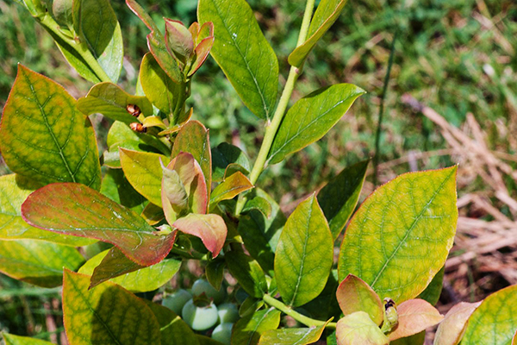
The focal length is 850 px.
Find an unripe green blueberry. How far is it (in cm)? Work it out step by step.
Location: (199, 316)
Edge pixels: (181, 311), (217, 318)
Span in pixels = sqrt((217 - 181)**2 + (318 - 311)**2) = 37 px
Actual span ~ 1.3 cm
Distance = focal length * actual span / span in pixels = 850 * 1.3 / 37 = 29.9 cm
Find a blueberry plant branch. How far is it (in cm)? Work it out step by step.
Location: (295, 314)
Edge pixels: (262, 297), (334, 329)
Span in pixels = sqrt((334 - 262)**2 + (329 - 297)**2) = 79 px
Actual span ~ 2.6 cm
Distance = focal length * actual span / span in pixels = 850 * 2.6 / 79 = 28.0 cm
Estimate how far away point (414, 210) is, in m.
0.26
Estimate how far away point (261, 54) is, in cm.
28.6
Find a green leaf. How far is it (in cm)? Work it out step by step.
Location: (96, 221)
Edge pixels: (28, 197), (170, 248)
Span in pixels = sqrt((170 - 28)**2 + (248 - 197)**2) = 151 px
Actual span ~ 4.0 cm
Distance = focal length * actual span / span in pixels = 850 * 4.0 / 151 = 22.5 cm
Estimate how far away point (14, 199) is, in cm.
26.6
